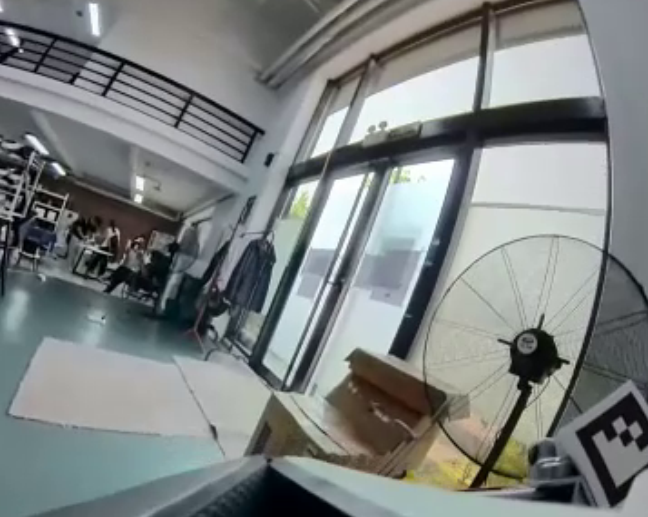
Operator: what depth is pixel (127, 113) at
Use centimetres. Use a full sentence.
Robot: From where the picture was taken, pixel (127, 113) is about 313.3 centimetres away.
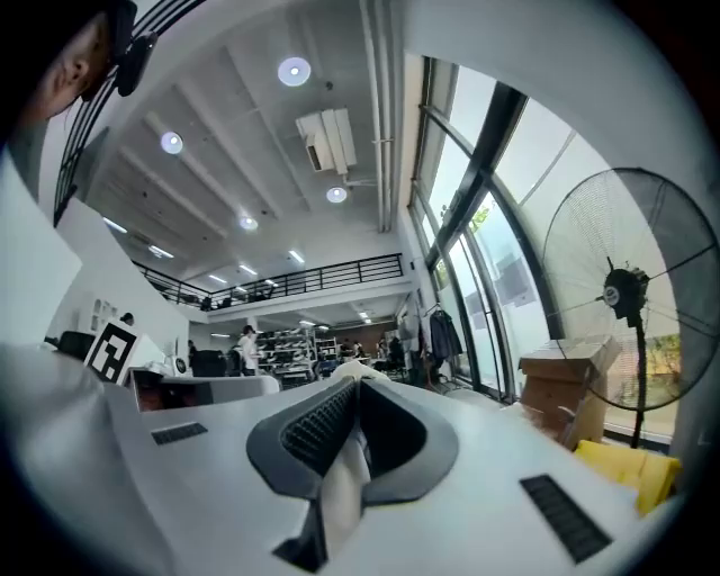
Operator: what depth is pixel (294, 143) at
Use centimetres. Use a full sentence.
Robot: From where the picture was taken, pixel (294, 143) is about 307.8 centimetres away.
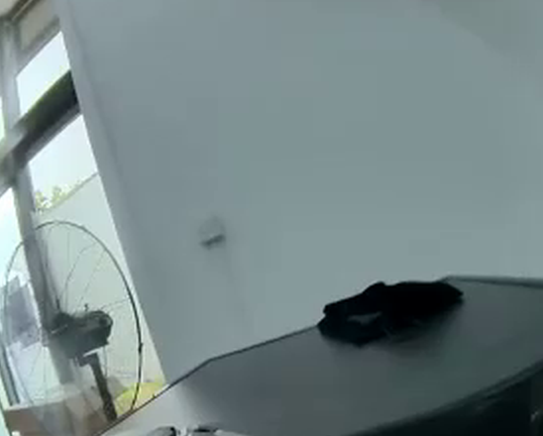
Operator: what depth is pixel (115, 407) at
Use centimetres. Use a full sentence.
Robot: From where the picture was taken, pixel (115, 407) is about 79.5 centimetres away.
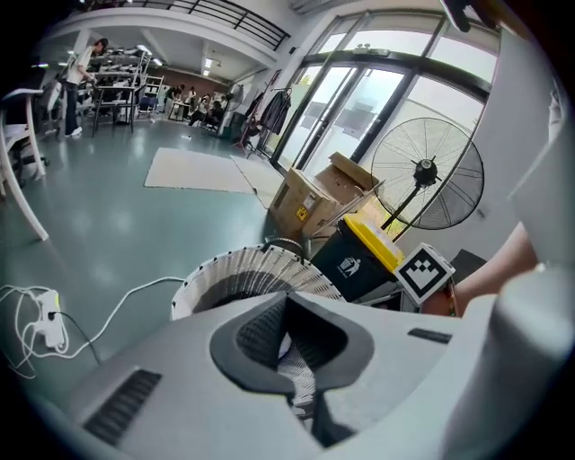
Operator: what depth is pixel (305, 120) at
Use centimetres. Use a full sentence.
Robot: From where the picture was taken, pixel (305, 120) is about 205.4 centimetres away.
